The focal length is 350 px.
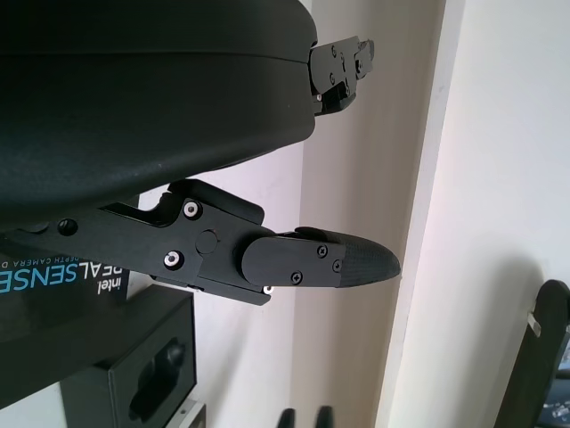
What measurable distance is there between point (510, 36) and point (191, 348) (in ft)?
2.03

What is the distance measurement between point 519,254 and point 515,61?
347 millimetres

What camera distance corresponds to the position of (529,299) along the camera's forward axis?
692 millimetres

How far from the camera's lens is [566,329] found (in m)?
0.63

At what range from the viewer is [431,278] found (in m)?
0.69

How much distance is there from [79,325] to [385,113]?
57.7 centimetres

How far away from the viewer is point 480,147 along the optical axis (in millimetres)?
589

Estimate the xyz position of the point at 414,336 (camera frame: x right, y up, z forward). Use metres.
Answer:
(0.278, -0.268, 0.742)

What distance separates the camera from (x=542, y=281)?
2.213 feet

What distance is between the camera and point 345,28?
576mm

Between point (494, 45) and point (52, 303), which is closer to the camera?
point (52, 303)

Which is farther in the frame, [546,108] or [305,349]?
[305,349]

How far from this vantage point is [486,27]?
52.6 centimetres

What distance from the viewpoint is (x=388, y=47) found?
578mm

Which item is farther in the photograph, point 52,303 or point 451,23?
point 451,23

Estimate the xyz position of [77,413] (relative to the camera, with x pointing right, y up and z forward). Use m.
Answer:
(-0.110, -0.107, 0.183)

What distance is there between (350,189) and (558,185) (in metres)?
0.36

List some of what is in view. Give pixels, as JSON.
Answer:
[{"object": "lid", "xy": [53, 277]}]
